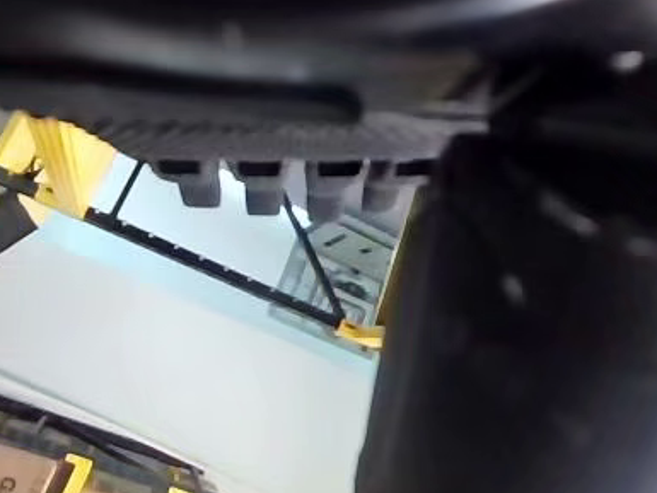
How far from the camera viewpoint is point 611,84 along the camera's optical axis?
0.05m

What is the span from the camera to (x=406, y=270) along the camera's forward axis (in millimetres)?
62

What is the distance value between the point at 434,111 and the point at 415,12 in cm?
1.3

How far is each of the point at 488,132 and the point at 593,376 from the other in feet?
0.09

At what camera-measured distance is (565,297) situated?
0.168 feet

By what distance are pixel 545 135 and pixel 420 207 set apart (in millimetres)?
15

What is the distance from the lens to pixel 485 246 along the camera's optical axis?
54 mm

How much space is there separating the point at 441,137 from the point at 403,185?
36mm

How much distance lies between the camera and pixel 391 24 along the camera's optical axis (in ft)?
0.17

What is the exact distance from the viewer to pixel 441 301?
0.187 ft

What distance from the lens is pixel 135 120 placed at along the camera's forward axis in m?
0.06

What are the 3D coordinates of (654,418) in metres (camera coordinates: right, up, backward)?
(0.031, -0.016, -0.050)

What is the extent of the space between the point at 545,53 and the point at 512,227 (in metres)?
0.02

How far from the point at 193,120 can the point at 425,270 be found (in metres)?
0.03

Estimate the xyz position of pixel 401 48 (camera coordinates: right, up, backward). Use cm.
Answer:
(0.7, 2.0, -5.3)

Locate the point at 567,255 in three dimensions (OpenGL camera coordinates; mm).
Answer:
(23, -1, -51)

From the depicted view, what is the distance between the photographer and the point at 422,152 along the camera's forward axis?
3.06 inches

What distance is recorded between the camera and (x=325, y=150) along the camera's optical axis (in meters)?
0.08
